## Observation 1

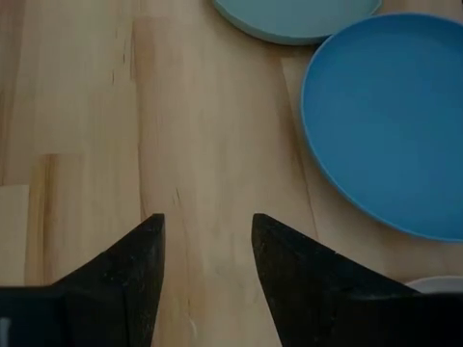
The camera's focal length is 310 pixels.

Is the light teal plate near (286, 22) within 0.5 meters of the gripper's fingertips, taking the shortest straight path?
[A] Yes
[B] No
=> [A]
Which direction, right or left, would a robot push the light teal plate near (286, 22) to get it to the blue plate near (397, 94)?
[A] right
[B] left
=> [A]
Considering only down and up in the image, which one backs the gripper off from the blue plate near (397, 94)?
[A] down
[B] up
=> [A]
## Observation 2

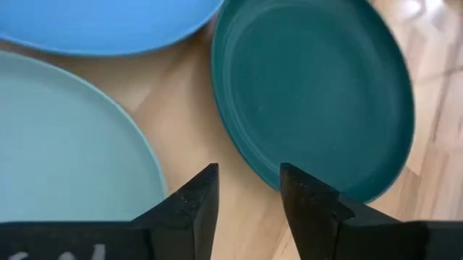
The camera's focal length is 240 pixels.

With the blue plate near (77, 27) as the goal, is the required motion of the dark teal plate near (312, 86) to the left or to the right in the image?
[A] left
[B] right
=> [A]
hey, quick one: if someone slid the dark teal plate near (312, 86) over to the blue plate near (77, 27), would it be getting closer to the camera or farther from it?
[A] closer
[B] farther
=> [A]
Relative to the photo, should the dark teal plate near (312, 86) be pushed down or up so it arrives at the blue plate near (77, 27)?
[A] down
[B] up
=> [B]
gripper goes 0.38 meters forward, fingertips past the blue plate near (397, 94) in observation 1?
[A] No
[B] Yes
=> [B]
